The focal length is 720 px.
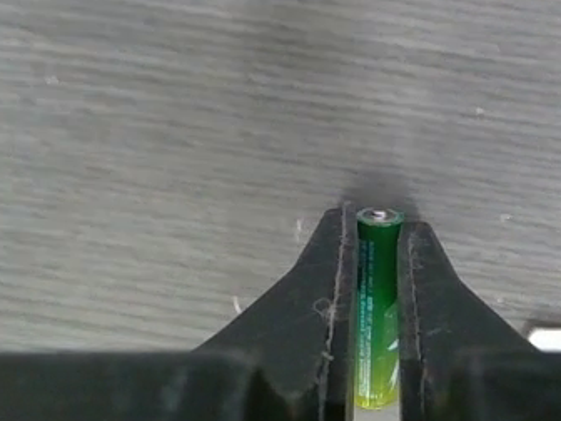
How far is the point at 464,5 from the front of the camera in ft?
0.438

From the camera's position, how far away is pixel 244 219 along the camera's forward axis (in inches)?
6.14

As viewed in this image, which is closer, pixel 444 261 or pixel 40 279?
pixel 444 261

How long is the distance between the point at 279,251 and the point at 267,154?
21 mm

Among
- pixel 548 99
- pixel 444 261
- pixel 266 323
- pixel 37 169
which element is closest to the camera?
pixel 266 323

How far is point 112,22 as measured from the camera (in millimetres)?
146

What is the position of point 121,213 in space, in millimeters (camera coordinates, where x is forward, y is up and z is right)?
(160, 0, -33)

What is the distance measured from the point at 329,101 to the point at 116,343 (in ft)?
0.242

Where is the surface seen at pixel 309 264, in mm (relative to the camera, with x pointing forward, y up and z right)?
(116, -8, 5)

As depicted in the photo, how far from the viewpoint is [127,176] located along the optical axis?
0.157 meters

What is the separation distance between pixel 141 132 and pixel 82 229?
0.026 meters

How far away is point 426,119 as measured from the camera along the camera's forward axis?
142 millimetres

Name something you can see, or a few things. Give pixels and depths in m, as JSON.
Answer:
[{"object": "green battery", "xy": [378, 311], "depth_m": 0.137}]

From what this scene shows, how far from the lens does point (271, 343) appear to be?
0.280ft

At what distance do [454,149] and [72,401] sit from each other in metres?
0.119

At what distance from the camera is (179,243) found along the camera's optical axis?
0.160 m

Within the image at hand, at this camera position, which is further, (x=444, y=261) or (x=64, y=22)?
(x=64, y=22)

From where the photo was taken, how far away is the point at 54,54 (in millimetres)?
150
